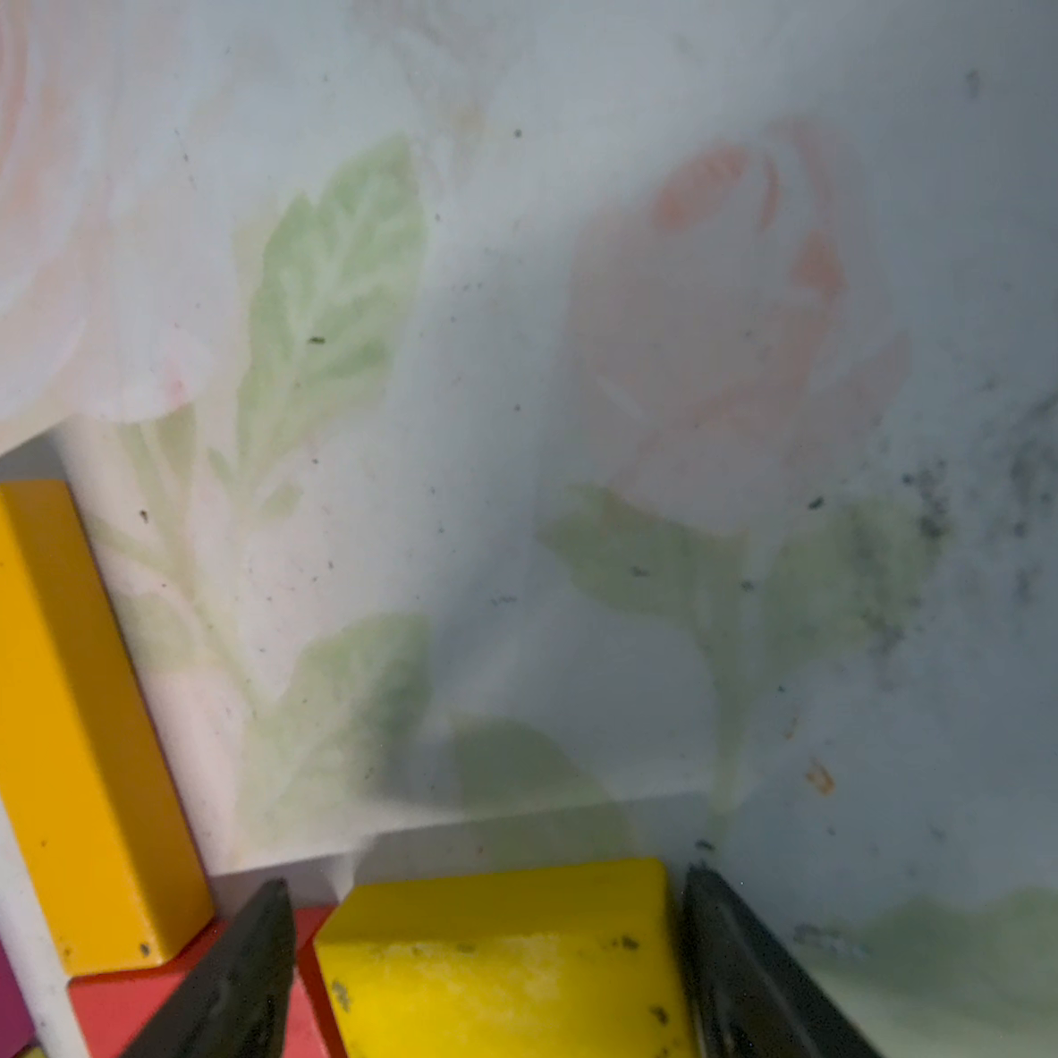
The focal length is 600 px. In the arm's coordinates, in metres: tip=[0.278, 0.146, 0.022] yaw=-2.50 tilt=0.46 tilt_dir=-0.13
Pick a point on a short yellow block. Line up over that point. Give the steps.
Short yellow block: at (497, 967)
Going straight down, the gripper lands at: (495, 895)
Offset right in the image ≈ 0.002 m
Offset up in the image ≈ -0.008 m
Image right, in the arm's axes = (cos(yaw), sin(yaw)) = (cos(-2.50), sin(-2.50)) = (-0.801, -0.598)
Image up, in the arm's axes = (-sin(yaw), cos(yaw)) = (0.598, -0.801)
Move = offset right · image right + offset up · image up = 0.002 · (-0.801, -0.598) + (-0.008) · (0.598, -0.801) = (-0.006, 0.005) m
Goal = tip + move = (0.278, 0.146) + (-0.006, 0.005) = (0.272, 0.151) m
Distance to move = √((-0.006)² + 0.005²) = 0.008 m
Already lined up (within 0.02 m)? 0.008 < 0.02, so yes
